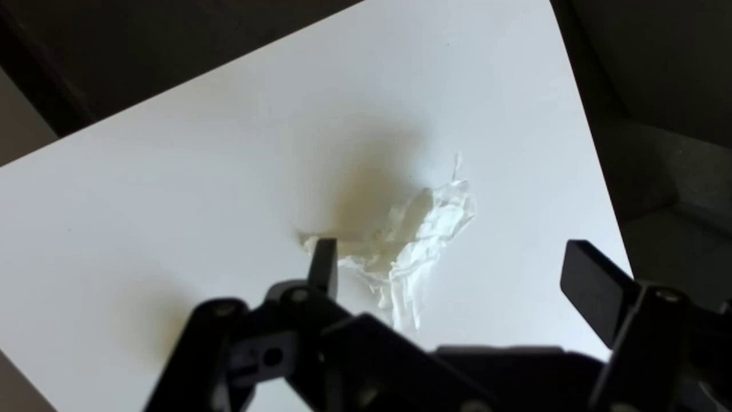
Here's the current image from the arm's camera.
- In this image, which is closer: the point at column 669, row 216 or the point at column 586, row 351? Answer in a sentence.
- Of the point at column 669, row 216 and the point at column 586, row 351, the lower depth value goes to the point at column 586, row 351.
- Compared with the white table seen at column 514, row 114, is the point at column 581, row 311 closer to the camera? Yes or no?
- Yes
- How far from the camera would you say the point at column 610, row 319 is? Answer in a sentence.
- Measured from the camera, the point at column 610, row 319 is 12.9 centimetres away.
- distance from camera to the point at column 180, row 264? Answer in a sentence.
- The point at column 180, row 264 lies at roughly 22.8 centimetres from the camera.
